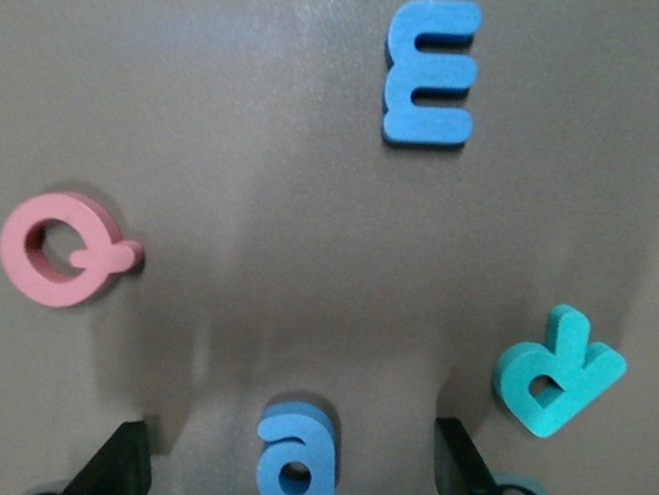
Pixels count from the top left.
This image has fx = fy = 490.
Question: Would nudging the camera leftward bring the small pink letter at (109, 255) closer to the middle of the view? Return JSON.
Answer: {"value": "yes"}

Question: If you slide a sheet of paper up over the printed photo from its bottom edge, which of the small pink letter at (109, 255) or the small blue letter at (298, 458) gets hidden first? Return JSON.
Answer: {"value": "the small blue letter"}

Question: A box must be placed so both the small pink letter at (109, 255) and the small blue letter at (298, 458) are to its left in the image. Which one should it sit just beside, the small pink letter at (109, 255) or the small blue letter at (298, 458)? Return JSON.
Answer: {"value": "the small blue letter"}

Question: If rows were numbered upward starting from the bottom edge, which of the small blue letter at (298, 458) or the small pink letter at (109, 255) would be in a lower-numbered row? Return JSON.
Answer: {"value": "the small blue letter"}

